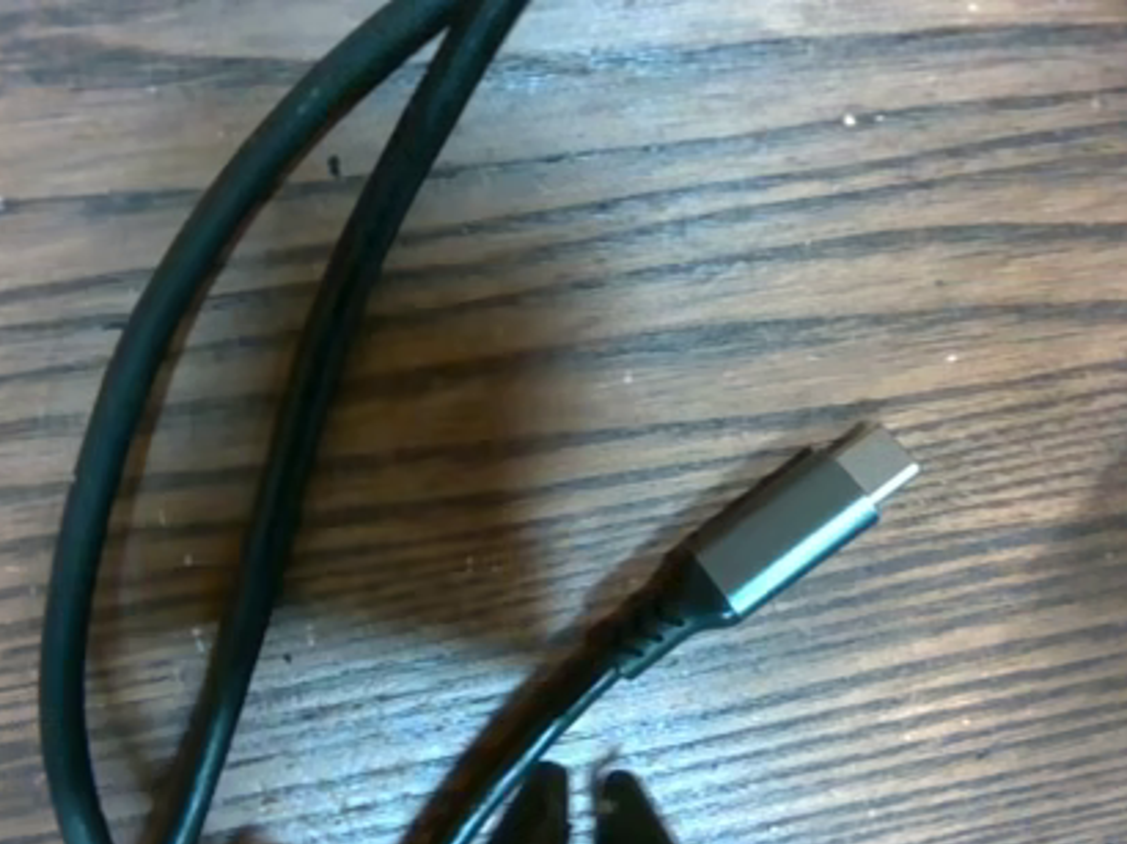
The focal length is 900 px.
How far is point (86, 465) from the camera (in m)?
0.09
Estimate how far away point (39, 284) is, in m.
0.09
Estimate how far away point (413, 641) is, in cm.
11.0
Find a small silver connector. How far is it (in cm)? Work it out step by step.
Position in the image: (806, 509)
Edges: (770, 476), (827, 553)
Size in pixels = √((827 - 770)² + (553 - 476)²) = 96 px
Real size ≈ 1.2 cm
Depth = focal length × real size / size in pixels = 900 × 1.2 / 96 = 11.2 cm
